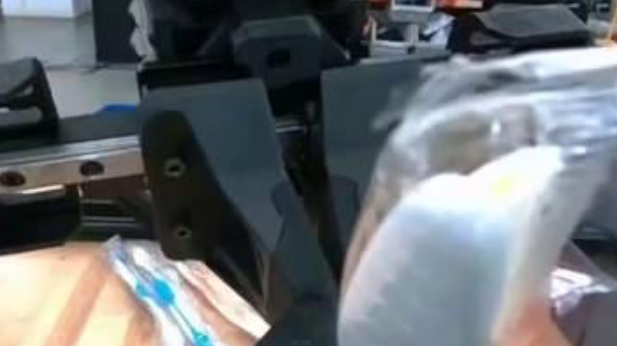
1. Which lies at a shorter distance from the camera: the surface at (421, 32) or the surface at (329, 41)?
surface at (329, 41)
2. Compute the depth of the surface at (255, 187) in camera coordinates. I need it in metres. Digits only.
0.129
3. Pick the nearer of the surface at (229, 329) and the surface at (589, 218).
surface at (229, 329)
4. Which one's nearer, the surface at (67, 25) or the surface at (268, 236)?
surface at (268, 236)
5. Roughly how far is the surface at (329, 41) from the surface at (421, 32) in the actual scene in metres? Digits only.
2.038
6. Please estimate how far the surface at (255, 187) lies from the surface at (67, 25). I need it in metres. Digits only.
5.313
